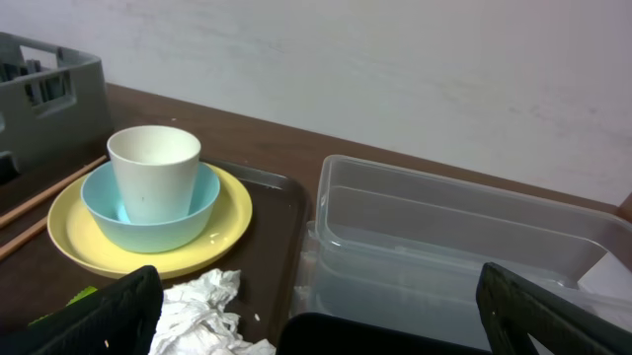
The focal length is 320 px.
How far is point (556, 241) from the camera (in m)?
0.347
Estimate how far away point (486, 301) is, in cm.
8.6
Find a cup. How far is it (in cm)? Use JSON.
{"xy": [154, 151], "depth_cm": 30.2}
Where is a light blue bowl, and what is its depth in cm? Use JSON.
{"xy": [159, 237], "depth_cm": 27.5}
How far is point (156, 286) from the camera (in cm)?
9.5
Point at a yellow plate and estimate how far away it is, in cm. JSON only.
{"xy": [77, 237], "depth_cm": 28.6}
